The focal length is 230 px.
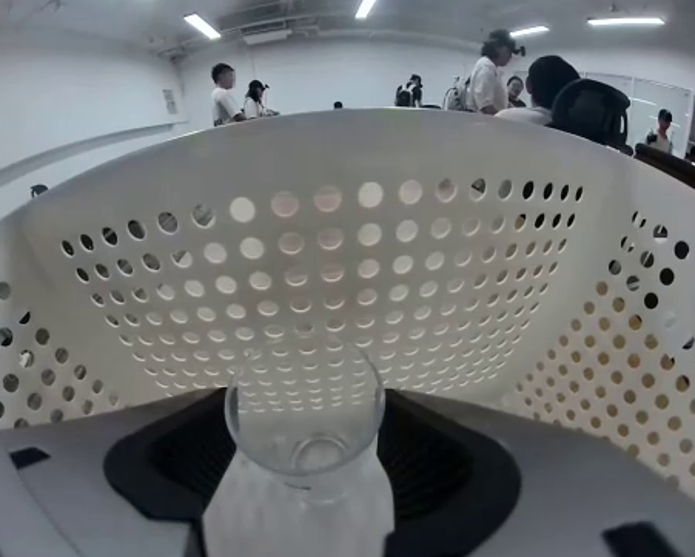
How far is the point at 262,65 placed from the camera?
12.265ft

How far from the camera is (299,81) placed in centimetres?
410.7

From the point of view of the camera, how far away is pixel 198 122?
411.1cm

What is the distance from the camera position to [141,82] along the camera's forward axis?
2342 millimetres

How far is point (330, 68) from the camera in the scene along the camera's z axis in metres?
4.050

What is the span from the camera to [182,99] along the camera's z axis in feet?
12.136

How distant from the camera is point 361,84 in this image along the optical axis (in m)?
4.346

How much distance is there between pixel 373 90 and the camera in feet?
14.623

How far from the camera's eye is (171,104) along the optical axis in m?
3.343

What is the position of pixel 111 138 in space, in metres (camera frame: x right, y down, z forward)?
(-3.398, -2.153, 2.055)
